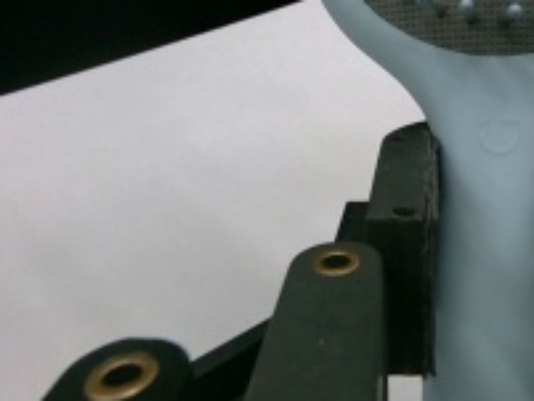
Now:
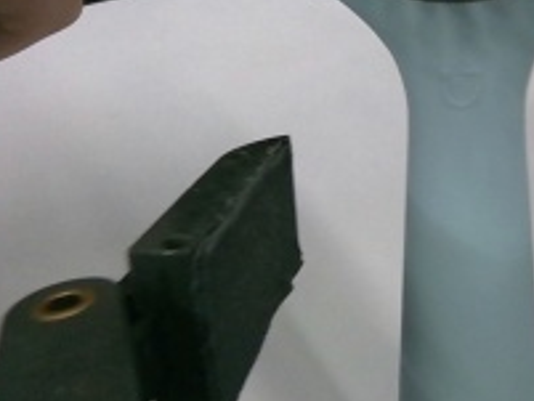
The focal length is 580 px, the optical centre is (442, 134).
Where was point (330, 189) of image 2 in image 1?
[124, 282]
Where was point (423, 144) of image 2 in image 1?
moved
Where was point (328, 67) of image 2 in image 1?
[138, 167]
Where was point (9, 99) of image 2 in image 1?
out of view
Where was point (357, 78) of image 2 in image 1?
[165, 173]
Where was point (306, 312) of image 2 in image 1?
out of view
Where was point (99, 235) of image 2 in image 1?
out of view
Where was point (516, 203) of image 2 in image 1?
moved
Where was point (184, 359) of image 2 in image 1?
on the gripper
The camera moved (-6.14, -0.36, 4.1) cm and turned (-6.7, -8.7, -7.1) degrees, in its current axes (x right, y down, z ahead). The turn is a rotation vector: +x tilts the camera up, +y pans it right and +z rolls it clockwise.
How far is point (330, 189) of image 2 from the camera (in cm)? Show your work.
In image 1: (124, 282)
Lens distortion: small
With the camera's turn undone = (124, 282) rotated by (6.7, 8.7, 7.1) degrees = (225, 173)
Disparity in x = 225 − 330 = -105 px
Pixels from centre = 225 − 442 = -217 px
Depth = (focal length × move right − pixels from centre × move ahead) ÷ disparity = (580 × (-6.14) − (-217) × 4.1) ÷ (-105) = (-3561.2 − (-889.7)) ÷ (-105) = -2671.5 ÷ (-105) = 25.4 cm
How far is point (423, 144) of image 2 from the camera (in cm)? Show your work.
In image 1: it moved, so can't triangulate
Depth ≈ 10.3 cm
